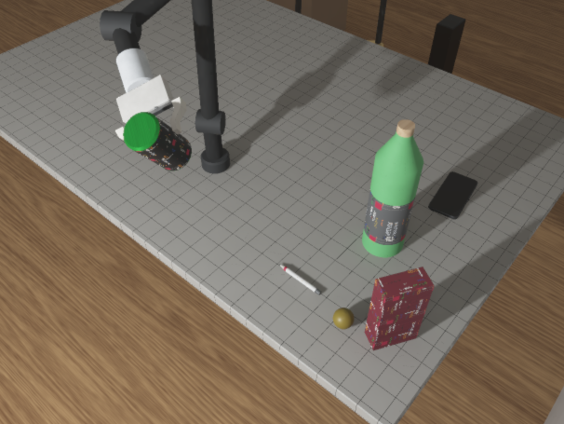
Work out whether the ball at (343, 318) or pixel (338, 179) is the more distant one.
Pixel (338, 179).

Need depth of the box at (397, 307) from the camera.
About 89 cm.

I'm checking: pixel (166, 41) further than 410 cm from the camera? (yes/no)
No.

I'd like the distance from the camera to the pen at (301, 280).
About 108 cm.

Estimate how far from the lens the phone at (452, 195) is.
About 124 cm.

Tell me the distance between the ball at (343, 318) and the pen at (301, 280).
About 13 cm.

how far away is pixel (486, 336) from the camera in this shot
About 198 cm.

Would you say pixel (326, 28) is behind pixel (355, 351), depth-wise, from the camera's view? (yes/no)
Yes.

